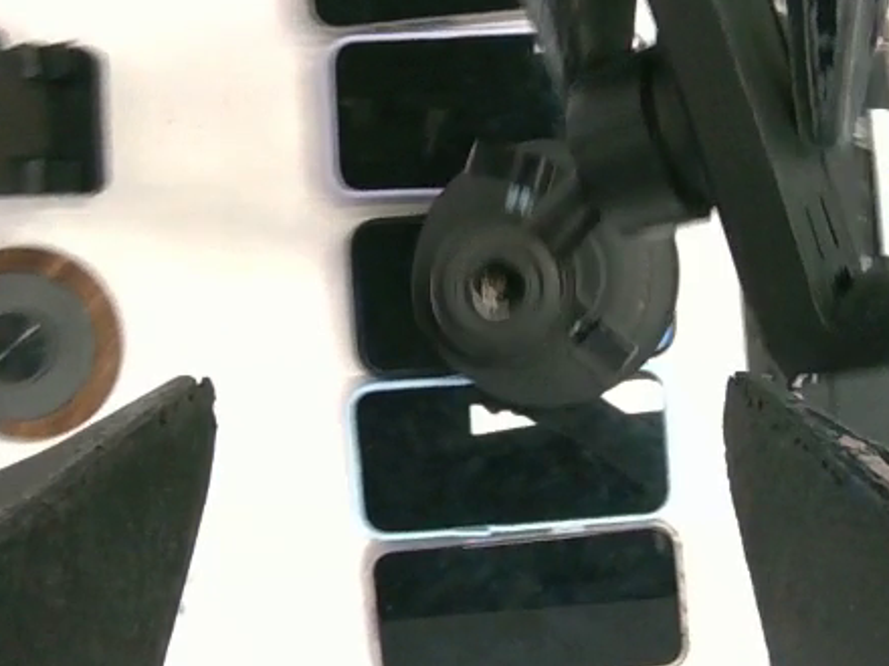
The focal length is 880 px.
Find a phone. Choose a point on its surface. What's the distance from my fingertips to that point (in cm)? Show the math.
Where the fingertips would meet: pixel (465, 390), depth ≈ 14.9 cm
Phone: pixel (560, 606), depth ≈ 41.4 cm
Ahead = object depth - fingertip depth = 41.4 - 14.9 = 26.5 cm
Right of the fingertips ≈ 4.2 cm
Down from the fingertips ≈ 13.6 cm
Straight-line distance = sqrt(ahead^2 + right^2 + down^2) = sqrt(26.5^2 + 4.2^2 + 13.6^2) = 30.1 cm
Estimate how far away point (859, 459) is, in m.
0.101
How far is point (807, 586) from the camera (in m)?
0.109
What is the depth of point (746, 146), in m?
0.106
